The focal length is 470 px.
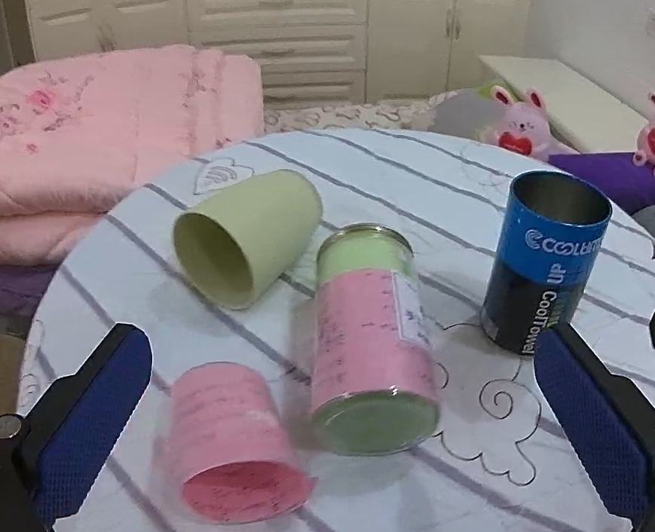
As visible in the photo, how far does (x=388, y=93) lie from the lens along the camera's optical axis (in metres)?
2.04

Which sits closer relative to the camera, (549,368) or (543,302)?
(549,368)

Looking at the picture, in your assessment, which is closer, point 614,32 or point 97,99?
point 97,99

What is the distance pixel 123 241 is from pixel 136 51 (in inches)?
50.21

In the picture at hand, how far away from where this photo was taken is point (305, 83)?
1.97 metres

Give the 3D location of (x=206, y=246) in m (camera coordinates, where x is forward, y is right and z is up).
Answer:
(0.346, -0.092, 0.014)

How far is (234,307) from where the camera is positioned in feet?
1.08

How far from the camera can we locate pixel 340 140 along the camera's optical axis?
51.9cm

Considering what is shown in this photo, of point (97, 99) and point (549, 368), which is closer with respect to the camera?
point (549, 368)

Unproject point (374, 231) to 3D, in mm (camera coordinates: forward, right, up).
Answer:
(303, 30, 22)

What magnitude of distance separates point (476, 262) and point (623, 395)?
0.971 feet

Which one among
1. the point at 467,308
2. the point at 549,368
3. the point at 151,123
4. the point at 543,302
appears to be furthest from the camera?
the point at 151,123

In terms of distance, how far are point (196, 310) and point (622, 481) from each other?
30.1 cm

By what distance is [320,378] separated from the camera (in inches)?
9.12

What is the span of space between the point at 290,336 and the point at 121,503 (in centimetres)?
15.8

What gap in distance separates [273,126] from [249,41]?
593 millimetres

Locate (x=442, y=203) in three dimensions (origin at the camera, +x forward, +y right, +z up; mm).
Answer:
(427, 109, 57)

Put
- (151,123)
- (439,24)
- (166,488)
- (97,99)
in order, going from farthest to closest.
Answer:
(439,24), (97,99), (151,123), (166,488)

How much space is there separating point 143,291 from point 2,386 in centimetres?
46.2

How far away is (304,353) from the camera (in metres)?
0.30

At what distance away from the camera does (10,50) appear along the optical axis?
2.66 m

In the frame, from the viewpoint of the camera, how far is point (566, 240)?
9.05 inches

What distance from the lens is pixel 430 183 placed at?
455mm
